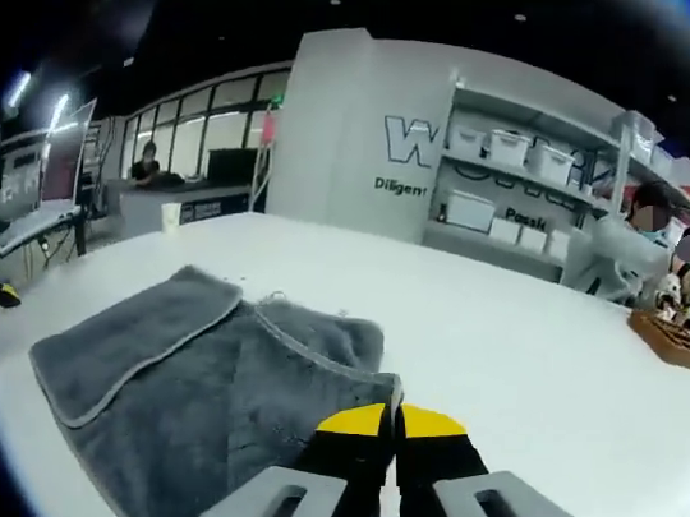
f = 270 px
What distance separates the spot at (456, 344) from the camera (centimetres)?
34.9 centimetres.

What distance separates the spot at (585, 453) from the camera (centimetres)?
13.6 centimetres.

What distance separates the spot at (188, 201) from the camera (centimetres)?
199.3 centimetres.

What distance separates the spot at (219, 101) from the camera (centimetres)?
361.7 centimetres.

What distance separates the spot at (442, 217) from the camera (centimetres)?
210.1 centimetres.

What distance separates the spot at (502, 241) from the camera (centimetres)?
181.7 centimetres.

